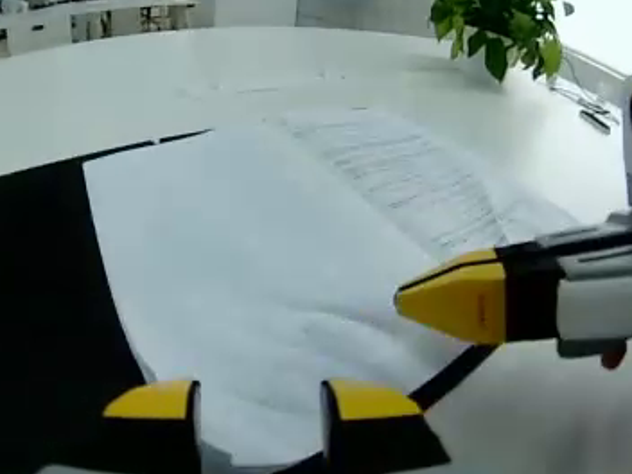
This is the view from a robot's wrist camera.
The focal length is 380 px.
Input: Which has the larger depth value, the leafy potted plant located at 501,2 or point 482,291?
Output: leafy potted plant located at 501,2
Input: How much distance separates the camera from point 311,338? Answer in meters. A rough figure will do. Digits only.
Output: 0.18
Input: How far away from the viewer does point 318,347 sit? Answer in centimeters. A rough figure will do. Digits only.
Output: 18
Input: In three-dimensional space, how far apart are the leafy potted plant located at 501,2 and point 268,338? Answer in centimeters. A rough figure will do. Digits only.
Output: 88
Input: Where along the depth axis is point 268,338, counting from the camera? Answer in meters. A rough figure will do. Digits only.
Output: 0.18
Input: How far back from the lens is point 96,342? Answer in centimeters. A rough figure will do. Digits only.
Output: 16
